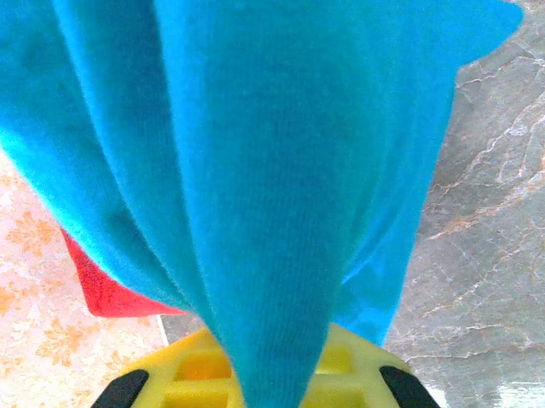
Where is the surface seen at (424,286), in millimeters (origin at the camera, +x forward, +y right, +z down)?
(286, 134, 70)

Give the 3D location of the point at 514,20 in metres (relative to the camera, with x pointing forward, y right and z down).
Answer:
(0.236, 0.175, -0.131)

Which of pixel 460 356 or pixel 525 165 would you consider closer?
pixel 525 165

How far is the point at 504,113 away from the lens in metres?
0.246

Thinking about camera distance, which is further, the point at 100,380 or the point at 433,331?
the point at 100,380

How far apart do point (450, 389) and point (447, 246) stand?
12.4 centimetres

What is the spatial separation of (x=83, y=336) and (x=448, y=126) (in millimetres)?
480

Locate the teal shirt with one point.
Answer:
[255, 170]

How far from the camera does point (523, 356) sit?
255 millimetres

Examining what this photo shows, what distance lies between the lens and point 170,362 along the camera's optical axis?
0.212 ft

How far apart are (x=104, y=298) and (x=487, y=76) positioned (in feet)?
1.347

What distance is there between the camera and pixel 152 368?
0.062 meters

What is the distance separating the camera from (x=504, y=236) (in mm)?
253

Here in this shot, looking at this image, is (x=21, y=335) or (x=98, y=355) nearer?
(x=21, y=335)

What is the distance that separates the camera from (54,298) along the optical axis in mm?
417

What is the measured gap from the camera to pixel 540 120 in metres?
0.236

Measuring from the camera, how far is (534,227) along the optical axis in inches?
9.60
